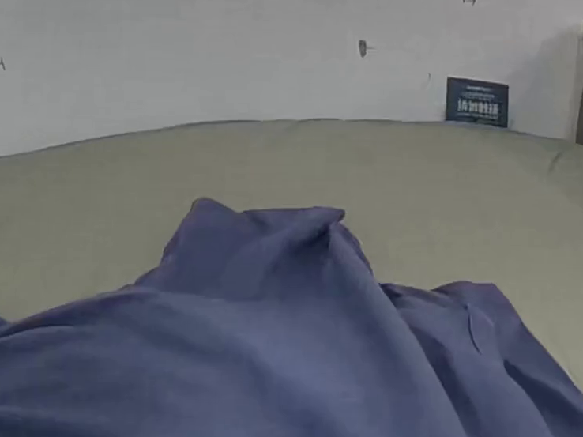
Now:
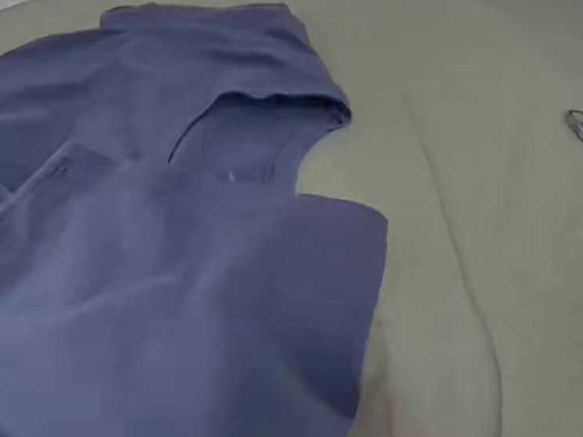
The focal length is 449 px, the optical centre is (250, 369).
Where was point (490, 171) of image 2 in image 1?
out of view
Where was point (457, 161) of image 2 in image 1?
out of view
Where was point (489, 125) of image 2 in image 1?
out of view
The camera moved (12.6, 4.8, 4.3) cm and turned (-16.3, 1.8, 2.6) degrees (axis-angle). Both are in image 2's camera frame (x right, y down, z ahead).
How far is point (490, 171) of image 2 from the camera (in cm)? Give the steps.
Match in image 1: out of view, so can't triangulate
Depth by eye ≈ 21.4 cm
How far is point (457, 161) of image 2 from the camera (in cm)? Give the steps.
Match in image 1: out of view, so can't triangulate
Depth by eye ≈ 21.9 cm
